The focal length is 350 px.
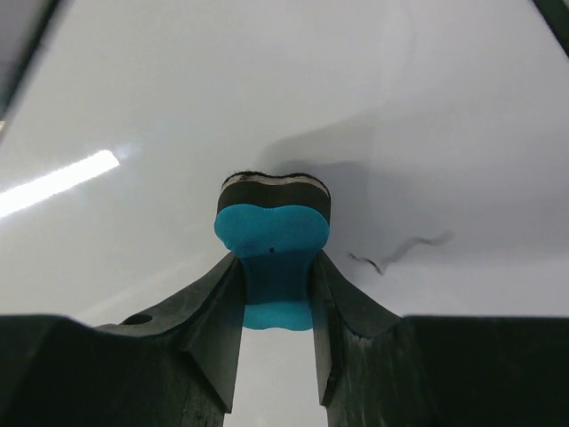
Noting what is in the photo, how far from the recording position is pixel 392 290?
0.201m

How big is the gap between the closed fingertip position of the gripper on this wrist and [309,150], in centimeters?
5.5

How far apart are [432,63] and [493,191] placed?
70 millimetres

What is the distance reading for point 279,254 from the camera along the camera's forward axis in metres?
0.127

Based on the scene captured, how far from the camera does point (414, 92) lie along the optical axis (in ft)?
0.515

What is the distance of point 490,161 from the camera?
0.166 m

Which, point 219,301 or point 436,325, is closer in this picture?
point 436,325

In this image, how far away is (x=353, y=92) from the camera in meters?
0.159

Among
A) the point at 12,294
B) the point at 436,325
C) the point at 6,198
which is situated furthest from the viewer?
the point at 12,294

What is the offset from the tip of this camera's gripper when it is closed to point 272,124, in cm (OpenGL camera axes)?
(-0.4, 6.0, -1.8)

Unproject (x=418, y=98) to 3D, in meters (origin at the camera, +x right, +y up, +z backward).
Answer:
(0.058, 0.052, -0.158)

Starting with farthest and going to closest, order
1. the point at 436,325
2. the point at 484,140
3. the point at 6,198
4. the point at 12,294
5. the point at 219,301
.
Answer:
1. the point at 12,294
2. the point at 6,198
3. the point at 484,140
4. the point at 219,301
5. the point at 436,325

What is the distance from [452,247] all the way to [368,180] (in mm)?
60

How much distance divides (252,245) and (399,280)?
4.28 inches

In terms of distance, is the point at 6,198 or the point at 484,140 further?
the point at 6,198

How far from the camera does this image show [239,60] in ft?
0.510

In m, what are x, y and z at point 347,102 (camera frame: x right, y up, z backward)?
(0.026, 0.050, -0.161)

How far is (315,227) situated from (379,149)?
0.066 metres

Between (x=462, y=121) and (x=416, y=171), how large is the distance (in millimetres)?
30

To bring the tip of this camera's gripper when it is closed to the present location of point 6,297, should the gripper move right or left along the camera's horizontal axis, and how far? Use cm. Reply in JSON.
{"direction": "left", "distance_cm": 17.2}

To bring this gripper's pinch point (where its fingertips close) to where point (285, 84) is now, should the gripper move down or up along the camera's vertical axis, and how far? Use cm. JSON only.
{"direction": "up", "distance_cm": 7.7}

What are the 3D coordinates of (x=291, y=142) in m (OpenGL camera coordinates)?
(0.000, 0.033, -0.170)

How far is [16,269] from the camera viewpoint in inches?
8.14

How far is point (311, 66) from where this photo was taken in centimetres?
15.5

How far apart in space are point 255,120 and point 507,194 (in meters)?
0.129

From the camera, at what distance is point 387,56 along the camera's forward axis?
151 mm

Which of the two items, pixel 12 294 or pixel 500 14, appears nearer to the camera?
pixel 500 14
